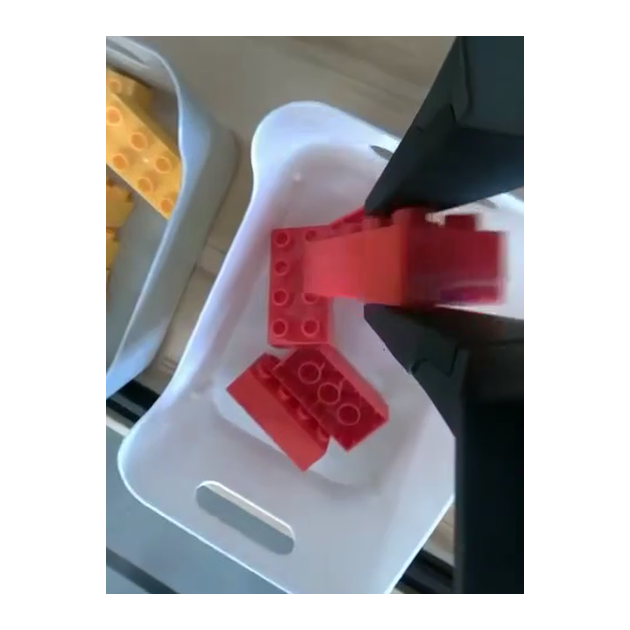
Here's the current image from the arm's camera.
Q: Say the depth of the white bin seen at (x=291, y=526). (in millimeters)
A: around 220 millimeters
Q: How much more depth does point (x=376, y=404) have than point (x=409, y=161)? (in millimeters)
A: around 142 millimeters
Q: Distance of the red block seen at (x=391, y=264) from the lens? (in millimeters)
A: around 87 millimeters
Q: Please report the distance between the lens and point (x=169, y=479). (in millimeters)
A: around 205 millimeters
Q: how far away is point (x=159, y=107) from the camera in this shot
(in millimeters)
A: around 217 millimeters
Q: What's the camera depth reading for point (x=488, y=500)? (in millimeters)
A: around 36 millimeters
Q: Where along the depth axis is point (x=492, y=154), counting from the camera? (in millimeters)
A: around 67 millimeters
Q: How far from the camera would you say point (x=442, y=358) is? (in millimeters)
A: around 63 millimeters
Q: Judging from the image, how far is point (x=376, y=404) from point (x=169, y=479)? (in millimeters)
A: around 119 millimeters
